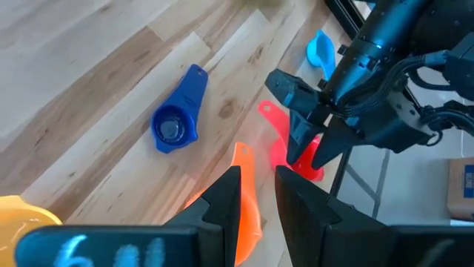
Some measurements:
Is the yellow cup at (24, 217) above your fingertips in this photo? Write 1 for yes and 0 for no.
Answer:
0.
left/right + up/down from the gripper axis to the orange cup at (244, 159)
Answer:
0.3 centimeters left, 7.3 centimeters down.
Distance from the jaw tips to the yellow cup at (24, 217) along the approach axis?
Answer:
About 6.1 centimeters.
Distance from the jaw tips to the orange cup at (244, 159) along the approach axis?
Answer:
About 17.2 centimeters.
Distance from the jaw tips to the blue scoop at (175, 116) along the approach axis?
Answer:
About 18.9 centimeters.
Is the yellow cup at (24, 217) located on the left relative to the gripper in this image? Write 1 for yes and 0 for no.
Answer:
1
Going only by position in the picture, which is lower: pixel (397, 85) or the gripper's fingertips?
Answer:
The gripper's fingertips.
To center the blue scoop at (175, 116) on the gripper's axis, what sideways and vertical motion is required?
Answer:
8.9 centimeters left, 2.3 centimeters down.
